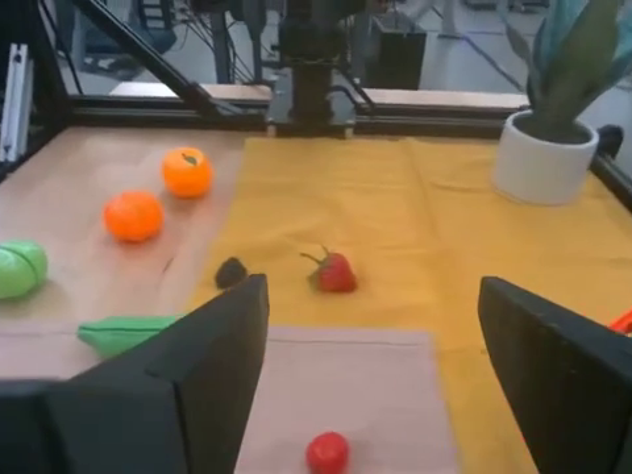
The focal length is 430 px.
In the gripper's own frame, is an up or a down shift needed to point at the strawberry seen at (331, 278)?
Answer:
It's down.
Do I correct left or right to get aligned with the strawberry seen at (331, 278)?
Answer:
Left for the strawberry seen at (331, 278).
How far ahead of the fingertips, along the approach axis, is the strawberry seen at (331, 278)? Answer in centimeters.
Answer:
22.3 centimeters more.
